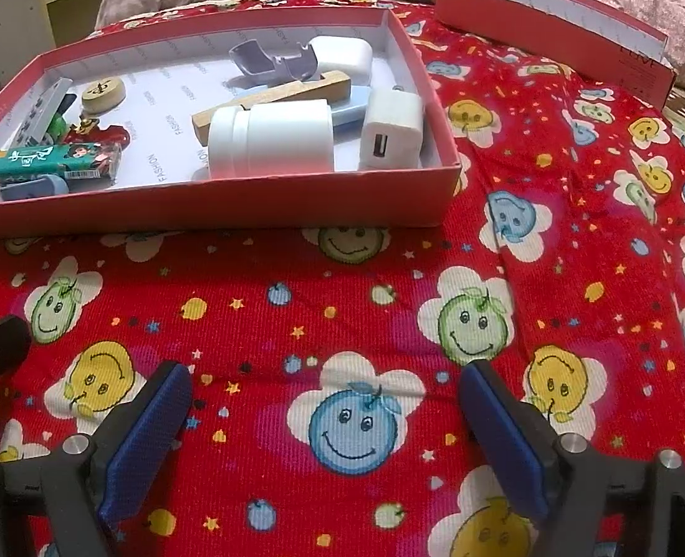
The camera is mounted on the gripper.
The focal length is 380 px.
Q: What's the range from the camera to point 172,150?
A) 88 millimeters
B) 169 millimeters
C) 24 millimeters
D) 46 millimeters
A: B) 169 millimeters
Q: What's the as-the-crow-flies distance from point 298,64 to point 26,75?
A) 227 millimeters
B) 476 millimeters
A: A) 227 millimeters
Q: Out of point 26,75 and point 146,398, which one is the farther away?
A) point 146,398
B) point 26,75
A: B) point 26,75
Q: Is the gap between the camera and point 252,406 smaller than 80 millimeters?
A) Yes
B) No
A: B) No
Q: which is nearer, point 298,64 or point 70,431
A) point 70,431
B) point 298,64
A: A) point 70,431
